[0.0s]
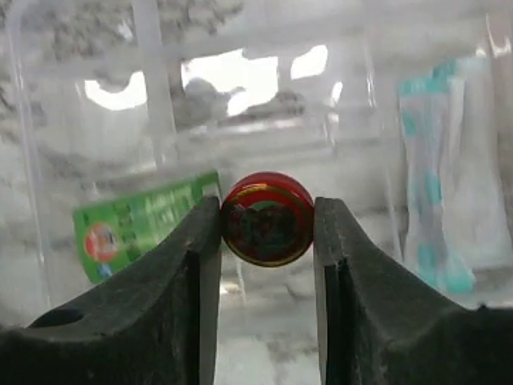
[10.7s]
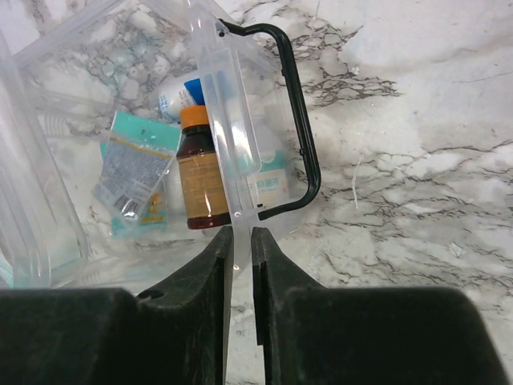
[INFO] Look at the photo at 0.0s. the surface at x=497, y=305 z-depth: 9.2 inches
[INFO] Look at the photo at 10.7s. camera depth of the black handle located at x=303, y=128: 7.1 inches
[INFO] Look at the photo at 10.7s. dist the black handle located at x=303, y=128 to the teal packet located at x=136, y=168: 6.5 inches
